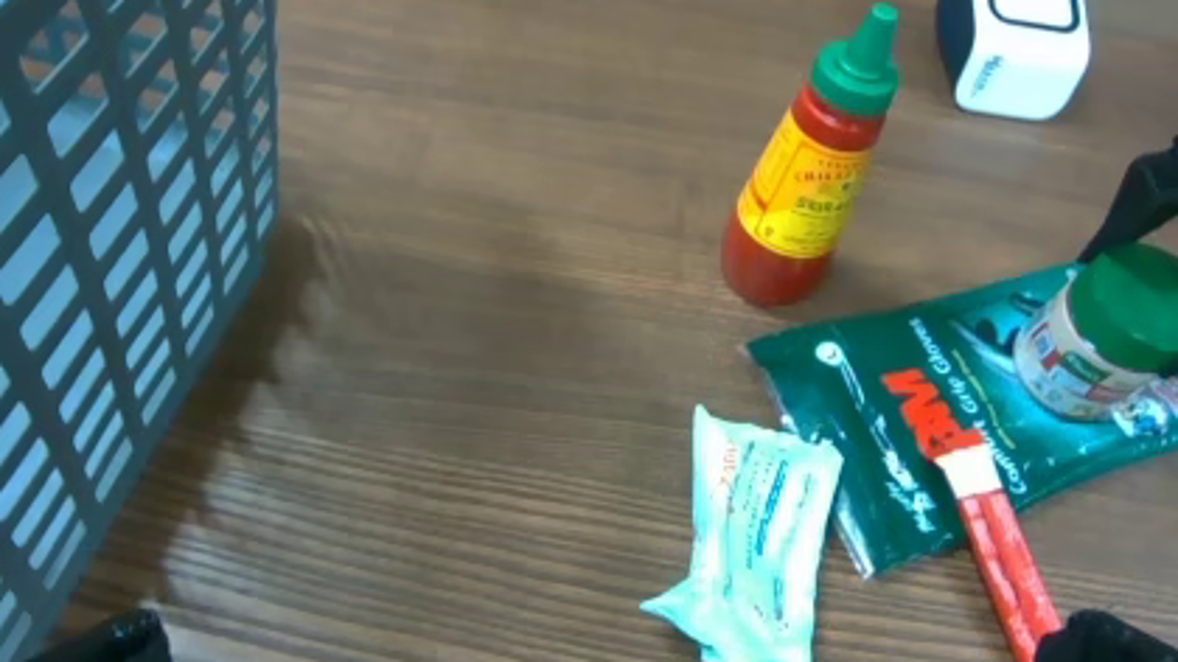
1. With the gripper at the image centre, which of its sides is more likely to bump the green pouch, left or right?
Right.
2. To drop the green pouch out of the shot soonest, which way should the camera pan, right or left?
Left.
